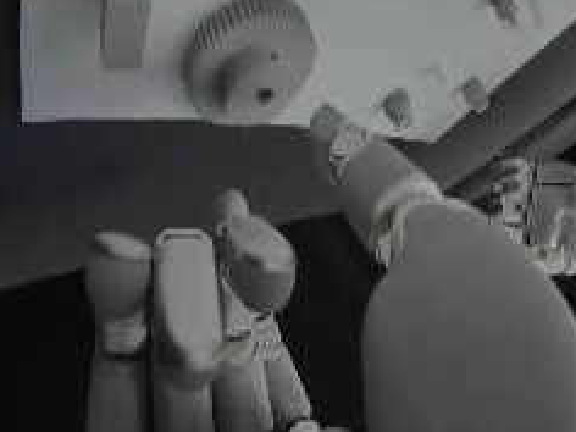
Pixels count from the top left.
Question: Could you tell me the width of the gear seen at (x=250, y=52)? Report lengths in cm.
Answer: 5.8

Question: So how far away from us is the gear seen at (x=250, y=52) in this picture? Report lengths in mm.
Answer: 124

